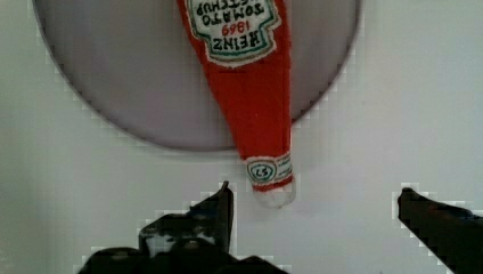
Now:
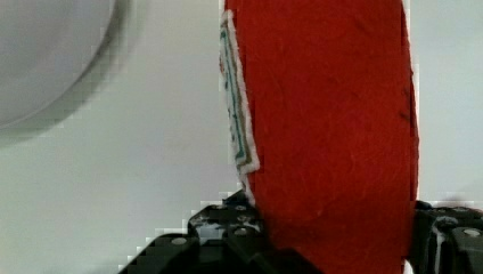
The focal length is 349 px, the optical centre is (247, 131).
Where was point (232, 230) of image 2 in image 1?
on the gripper
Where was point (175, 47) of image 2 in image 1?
out of view
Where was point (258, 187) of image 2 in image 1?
moved
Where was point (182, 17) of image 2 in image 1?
out of view
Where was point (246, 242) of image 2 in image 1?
on the gripper
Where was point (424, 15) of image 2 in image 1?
out of view
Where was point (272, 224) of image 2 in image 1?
moved
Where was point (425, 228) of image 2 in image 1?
on the gripper
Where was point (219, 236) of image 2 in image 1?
on the gripper
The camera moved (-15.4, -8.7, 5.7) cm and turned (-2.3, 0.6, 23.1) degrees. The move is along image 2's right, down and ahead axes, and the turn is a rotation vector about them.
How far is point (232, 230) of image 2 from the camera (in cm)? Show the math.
Match in image 1: it moves with the camera, so can't triangulate
Depth by eye ~ 10.9 cm
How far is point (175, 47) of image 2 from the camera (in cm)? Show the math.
Match in image 1: out of view, so can't triangulate
Depth by eye ~ 25.2 cm
